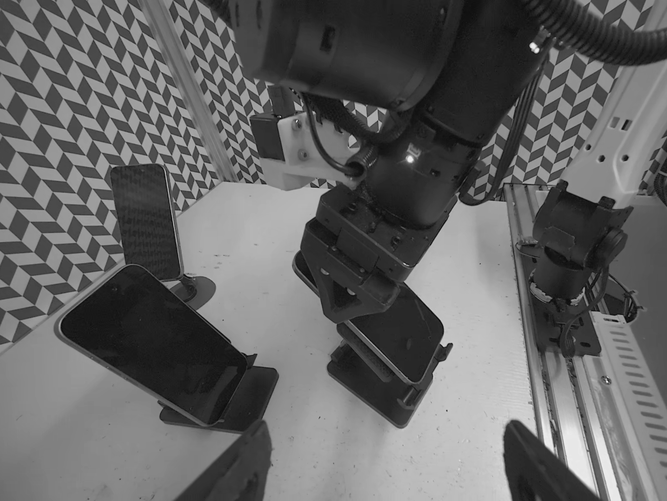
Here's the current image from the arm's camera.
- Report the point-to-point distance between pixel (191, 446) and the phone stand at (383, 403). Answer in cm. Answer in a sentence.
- The distance separating pixel (191, 446) and the phone stand at (383, 403) is roughly 20.8 cm.
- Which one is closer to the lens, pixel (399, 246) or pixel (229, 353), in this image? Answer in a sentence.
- For pixel (399, 246) versus pixel (229, 353), closer to the camera is pixel (399, 246).
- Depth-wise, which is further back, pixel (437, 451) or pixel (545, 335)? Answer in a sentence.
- Depth comparison of pixel (437, 451) and pixel (545, 335): the farther is pixel (545, 335).
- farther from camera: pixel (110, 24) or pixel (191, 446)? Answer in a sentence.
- Given pixel (110, 24) and pixel (191, 446), the farther one from the lens is pixel (110, 24).
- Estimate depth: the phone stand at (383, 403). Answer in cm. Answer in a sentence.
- The distance from the camera to the phone stand at (383, 403) is 28.9 cm.
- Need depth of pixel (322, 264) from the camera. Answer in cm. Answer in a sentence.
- Pixel (322, 264) lies at roughly 18.0 cm from the camera.
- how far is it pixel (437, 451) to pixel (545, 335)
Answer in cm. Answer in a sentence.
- Measured in 3D, the distance from pixel (437, 451) to pixel (545, 335) is 19.5 cm.
